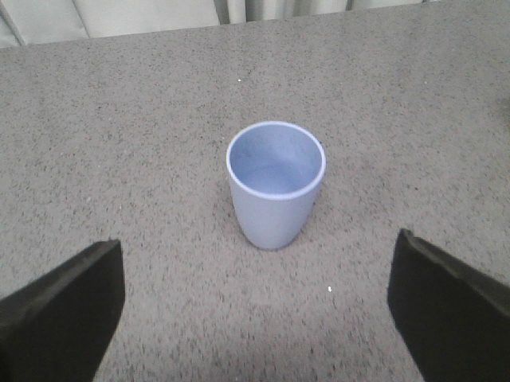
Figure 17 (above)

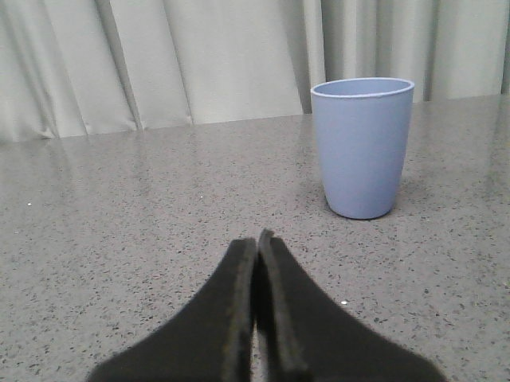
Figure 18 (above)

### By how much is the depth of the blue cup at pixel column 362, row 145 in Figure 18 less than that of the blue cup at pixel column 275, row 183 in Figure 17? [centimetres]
8.8 cm.

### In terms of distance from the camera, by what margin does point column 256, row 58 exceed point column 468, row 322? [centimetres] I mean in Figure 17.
48.6 cm.

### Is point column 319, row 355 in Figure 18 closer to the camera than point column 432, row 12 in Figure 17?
Yes.

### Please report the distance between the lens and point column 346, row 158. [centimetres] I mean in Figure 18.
29.7 cm.

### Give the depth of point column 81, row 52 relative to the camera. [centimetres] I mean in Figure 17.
56.1 cm.

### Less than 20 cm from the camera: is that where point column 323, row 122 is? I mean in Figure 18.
No.

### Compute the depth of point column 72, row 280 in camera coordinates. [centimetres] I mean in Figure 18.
28.0 cm.

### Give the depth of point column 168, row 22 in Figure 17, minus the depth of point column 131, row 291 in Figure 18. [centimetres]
32.8 cm.

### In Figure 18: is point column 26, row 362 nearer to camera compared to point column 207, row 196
Yes.

